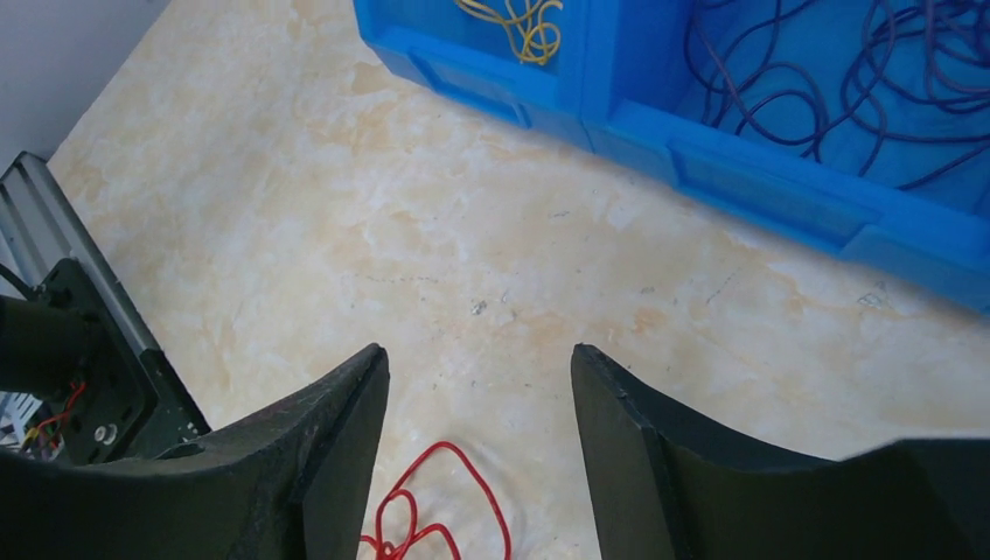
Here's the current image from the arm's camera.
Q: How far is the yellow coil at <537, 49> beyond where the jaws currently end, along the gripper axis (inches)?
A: 8.4 inches.
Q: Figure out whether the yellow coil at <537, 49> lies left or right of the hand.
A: I'd say right.
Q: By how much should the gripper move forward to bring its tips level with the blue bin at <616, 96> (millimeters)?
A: Roughly 106 millimeters ahead of the tips.
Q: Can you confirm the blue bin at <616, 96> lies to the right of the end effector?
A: Yep
